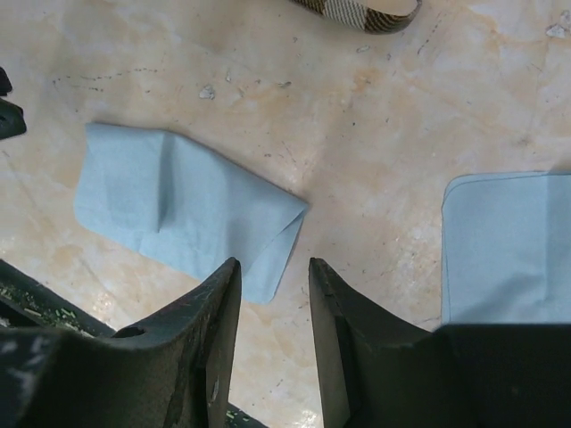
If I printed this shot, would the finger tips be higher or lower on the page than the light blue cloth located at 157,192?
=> lower
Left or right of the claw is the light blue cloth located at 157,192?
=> left
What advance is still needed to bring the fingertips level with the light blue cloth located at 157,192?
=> 0.064 m
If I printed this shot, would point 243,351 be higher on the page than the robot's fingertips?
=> no
